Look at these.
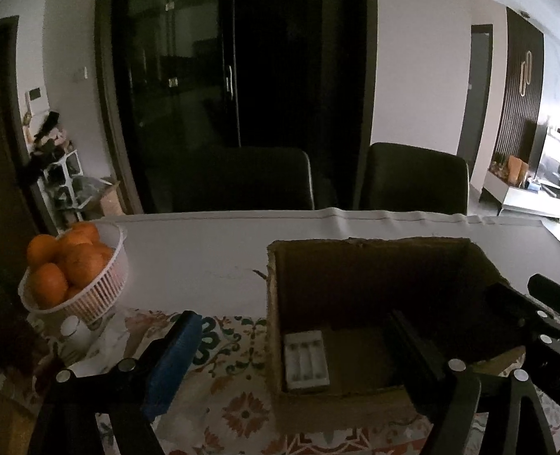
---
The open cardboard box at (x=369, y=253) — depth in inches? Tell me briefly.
Maybe 9 in.
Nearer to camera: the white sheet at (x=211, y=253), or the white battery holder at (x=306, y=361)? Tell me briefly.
The white battery holder, by the look of it.
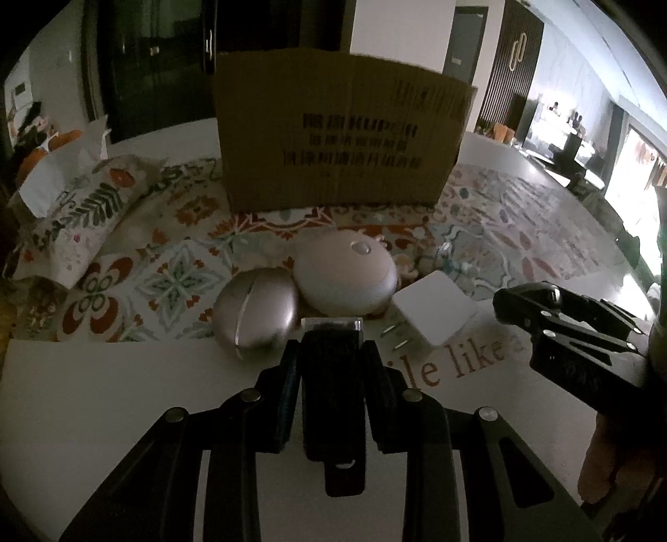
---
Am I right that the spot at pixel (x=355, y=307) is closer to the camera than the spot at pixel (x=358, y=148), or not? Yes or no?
Yes
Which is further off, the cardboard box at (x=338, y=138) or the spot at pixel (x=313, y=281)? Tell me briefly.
The cardboard box at (x=338, y=138) is further.
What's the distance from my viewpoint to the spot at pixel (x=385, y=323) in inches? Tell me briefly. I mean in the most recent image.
About 7 in.
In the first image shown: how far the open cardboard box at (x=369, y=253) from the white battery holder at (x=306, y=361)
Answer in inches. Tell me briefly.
Best guess: 6 in.
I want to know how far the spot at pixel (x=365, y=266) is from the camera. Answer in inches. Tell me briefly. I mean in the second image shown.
Close to 6 in.
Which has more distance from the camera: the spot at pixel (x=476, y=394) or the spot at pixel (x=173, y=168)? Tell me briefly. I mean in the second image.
The spot at pixel (x=173, y=168) is more distant.
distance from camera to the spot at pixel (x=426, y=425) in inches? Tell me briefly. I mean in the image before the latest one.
About 7 in.
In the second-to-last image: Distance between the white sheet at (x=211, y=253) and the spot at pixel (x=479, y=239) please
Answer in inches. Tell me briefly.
24 in or so.
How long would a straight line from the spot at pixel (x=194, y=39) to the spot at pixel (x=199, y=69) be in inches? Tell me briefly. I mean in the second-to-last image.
Just about 8 in.
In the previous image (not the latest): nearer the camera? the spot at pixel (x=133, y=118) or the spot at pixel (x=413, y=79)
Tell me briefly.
The spot at pixel (x=413, y=79) is closest.
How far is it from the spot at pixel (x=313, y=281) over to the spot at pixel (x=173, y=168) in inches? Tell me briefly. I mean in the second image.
12 in or so.
